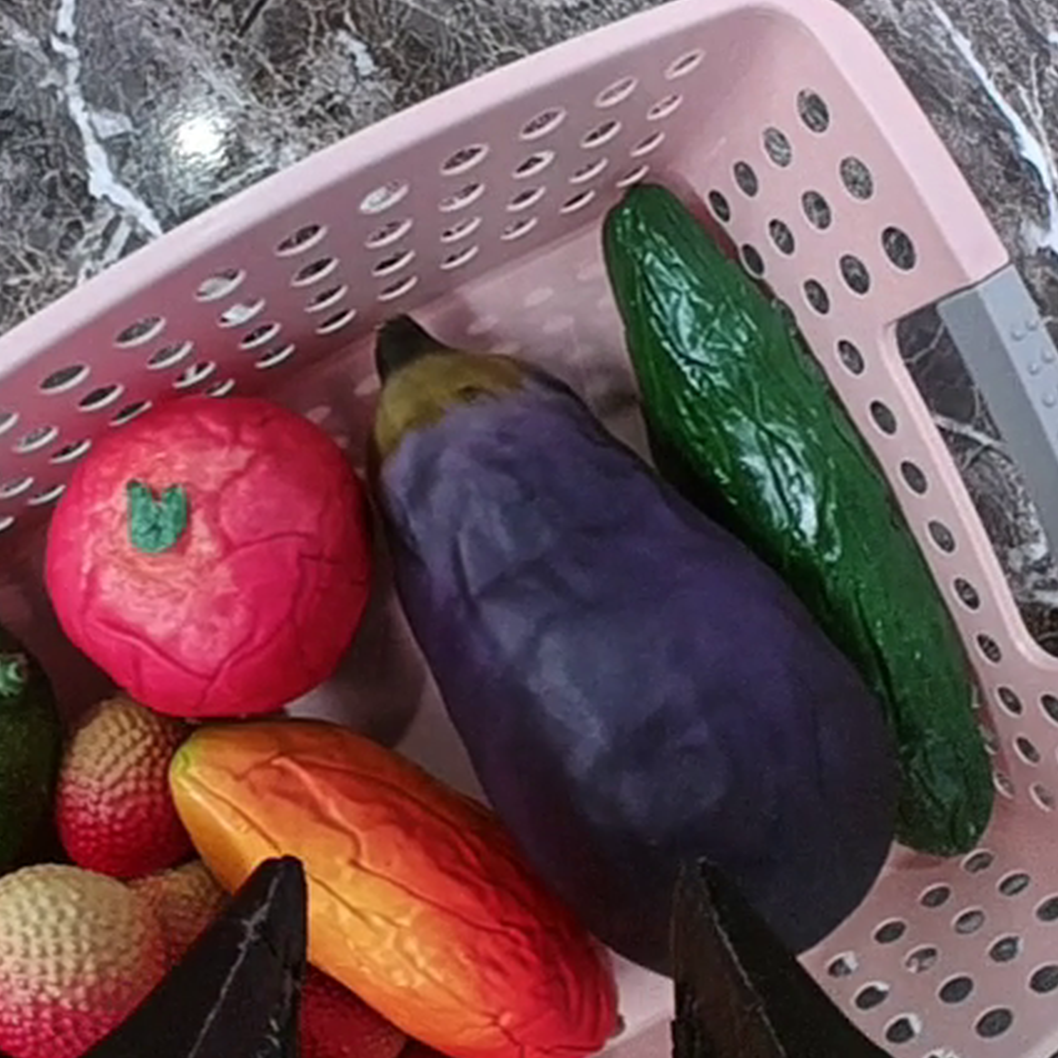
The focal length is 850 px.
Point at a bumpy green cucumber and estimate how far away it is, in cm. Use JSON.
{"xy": [785, 469], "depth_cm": 16.8}
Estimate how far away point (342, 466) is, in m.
0.15
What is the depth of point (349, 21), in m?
0.20
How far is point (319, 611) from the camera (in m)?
0.14
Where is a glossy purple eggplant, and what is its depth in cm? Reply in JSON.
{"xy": [623, 668], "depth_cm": 13.5}
